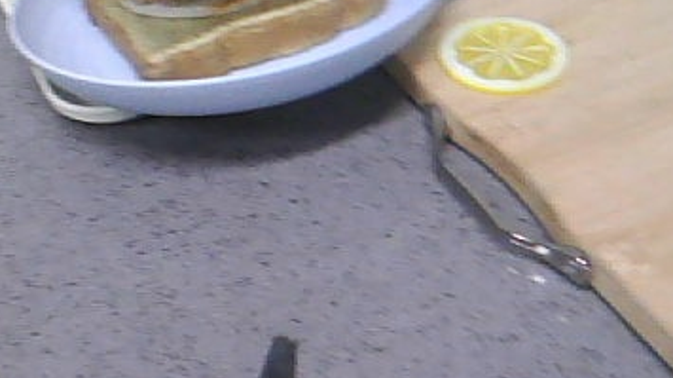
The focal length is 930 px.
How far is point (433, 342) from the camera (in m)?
0.35
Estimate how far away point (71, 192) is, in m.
0.43
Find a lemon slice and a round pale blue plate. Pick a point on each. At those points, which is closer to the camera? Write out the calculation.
Lemon slice: pixel (505, 56), depth ≈ 43.8 cm
Round pale blue plate: pixel (54, 33), depth ≈ 48.3 cm
Comparison: 43.8 < 48.3
Closer to the camera: lemon slice
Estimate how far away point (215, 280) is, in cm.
38.3
